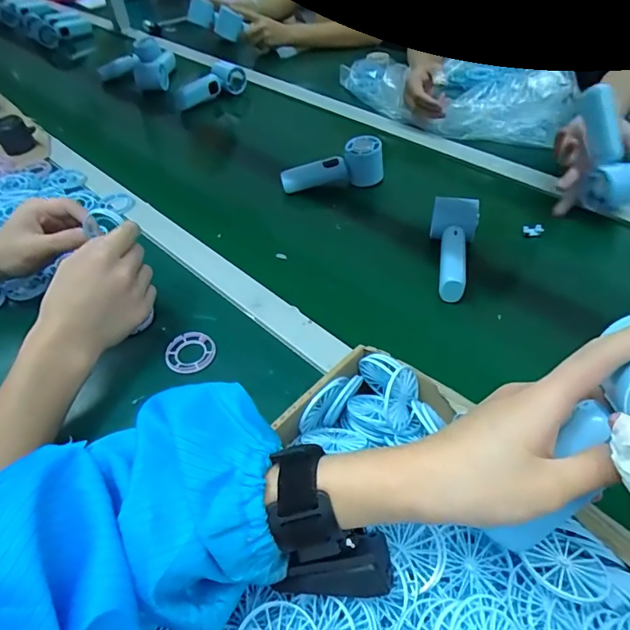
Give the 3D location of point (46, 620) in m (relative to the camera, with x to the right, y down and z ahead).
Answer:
(-0.109, 0.125, 0.193)

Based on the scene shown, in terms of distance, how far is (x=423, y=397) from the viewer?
37.9 centimetres

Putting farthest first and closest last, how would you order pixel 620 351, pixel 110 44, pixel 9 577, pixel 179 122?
pixel 110 44, pixel 179 122, pixel 620 351, pixel 9 577

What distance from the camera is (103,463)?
263mm

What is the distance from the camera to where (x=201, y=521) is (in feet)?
0.781

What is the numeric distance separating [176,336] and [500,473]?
39.5 centimetres

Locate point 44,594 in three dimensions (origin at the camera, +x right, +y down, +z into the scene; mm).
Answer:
(-111, 115, 194)

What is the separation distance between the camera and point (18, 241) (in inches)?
21.54

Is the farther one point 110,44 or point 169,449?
point 110,44

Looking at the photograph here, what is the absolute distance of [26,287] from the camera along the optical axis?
61.6cm

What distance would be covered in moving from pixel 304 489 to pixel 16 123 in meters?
0.958

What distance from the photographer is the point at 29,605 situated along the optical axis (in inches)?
7.55

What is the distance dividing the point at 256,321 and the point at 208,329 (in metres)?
0.057

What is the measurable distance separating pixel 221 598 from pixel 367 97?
2.958 feet

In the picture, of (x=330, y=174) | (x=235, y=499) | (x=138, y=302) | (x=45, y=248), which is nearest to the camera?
(x=235, y=499)

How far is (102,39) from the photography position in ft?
4.768

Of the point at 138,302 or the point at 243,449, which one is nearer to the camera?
the point at 243,449

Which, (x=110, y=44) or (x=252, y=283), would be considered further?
(x=110, y=44)

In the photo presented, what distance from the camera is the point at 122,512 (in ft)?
0.778

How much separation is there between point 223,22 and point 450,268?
0.932m

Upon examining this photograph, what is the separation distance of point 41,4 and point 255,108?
1.117 metres

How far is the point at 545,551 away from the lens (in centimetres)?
30.0

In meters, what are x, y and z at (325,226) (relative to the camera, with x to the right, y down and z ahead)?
(0.015, -0.128, 0.680)
